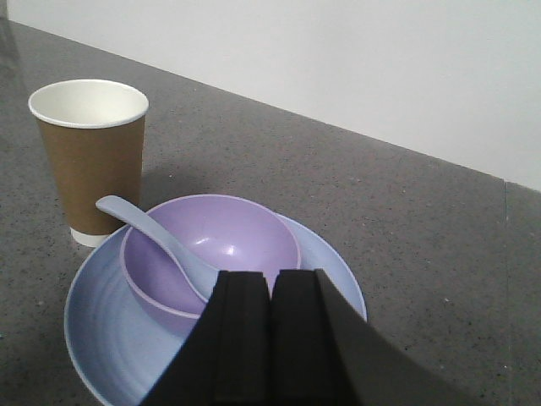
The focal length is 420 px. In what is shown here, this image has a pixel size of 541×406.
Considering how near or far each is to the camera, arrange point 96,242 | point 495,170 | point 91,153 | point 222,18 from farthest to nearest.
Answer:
1. point 222,18
2. point 495,170
3. point 96,242
4. point 91,153

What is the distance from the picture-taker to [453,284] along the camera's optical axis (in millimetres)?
406

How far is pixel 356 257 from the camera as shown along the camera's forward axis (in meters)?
0.417

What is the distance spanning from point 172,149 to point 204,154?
4.2cm

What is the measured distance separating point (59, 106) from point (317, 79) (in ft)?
1.338

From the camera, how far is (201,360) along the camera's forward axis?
76mm

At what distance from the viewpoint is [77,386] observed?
27.6 centimetres

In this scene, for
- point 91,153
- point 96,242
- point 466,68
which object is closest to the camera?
point 91,153

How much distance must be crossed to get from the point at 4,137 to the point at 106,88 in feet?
0.750

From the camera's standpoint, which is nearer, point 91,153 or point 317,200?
point 91,153

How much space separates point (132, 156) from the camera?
0.345m

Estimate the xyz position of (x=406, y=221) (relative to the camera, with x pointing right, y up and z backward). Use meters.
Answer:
(0.157, -0.037, -0.483)

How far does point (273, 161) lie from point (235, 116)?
0.139 metres

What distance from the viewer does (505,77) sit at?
1.791 feet

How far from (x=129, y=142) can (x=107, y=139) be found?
20 mm

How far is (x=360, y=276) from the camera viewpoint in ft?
1.295

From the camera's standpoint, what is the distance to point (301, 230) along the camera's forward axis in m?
0.395

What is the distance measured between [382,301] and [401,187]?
0.211 m

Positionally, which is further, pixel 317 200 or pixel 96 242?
pixel 317 200

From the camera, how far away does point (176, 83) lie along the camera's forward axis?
734mm

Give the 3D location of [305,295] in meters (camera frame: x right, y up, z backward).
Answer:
(0.009, -0.026, -0.102)

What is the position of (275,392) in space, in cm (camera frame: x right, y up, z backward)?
(0.1, -3.5, -7.1)

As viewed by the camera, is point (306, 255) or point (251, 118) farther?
point (251, 118)
